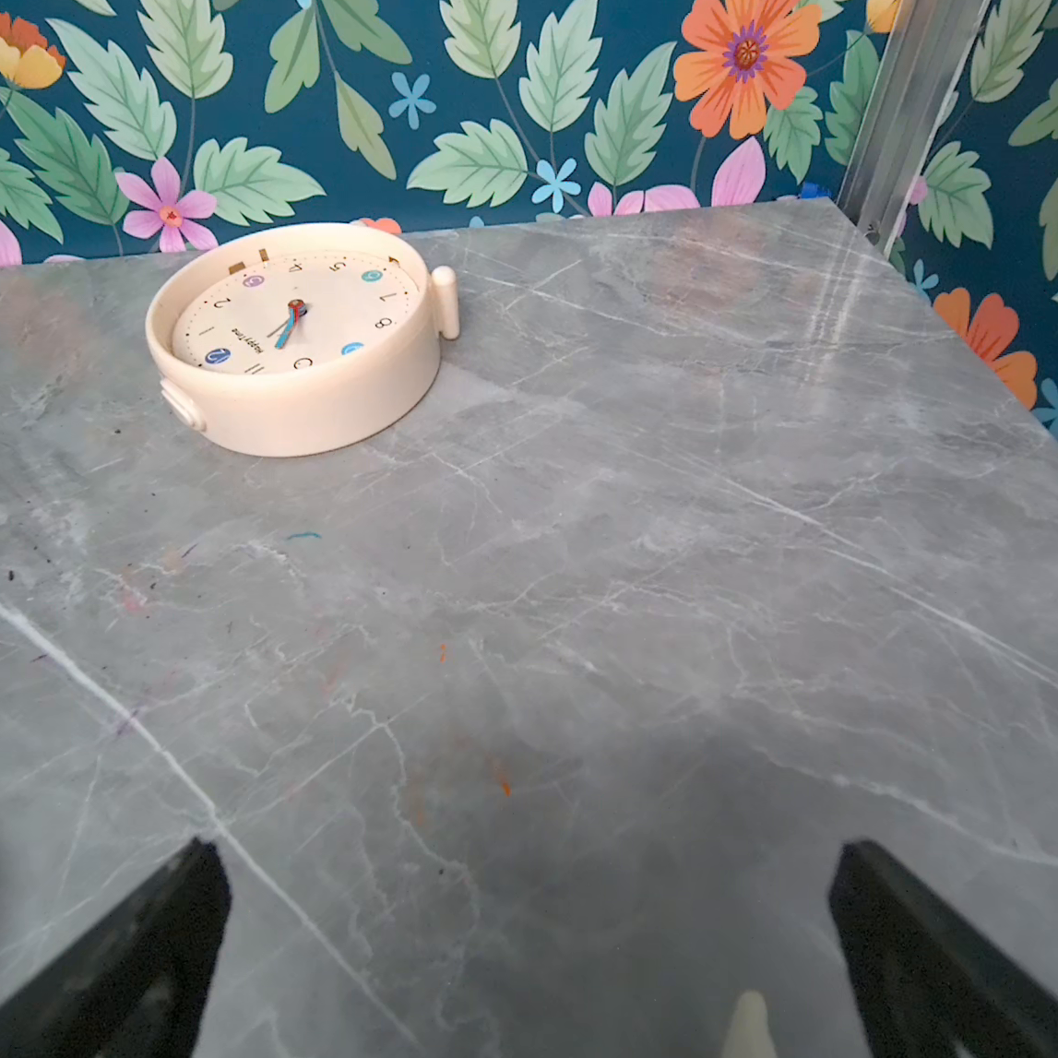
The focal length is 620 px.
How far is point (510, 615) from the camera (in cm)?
21.4
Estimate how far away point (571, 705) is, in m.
0.193
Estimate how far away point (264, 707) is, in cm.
19.5
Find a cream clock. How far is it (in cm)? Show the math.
Pixel: (296, 327)
Edge pixels: (161, 374), (456, 300)
Apparent span = √((456 − 161)² + (374 − 300)²) = 304 px
Actual span ≈ 13.0 cm
Distance = focal length × actual span / apparent span = 620 × 13.0 / 304 = 26.5 cm
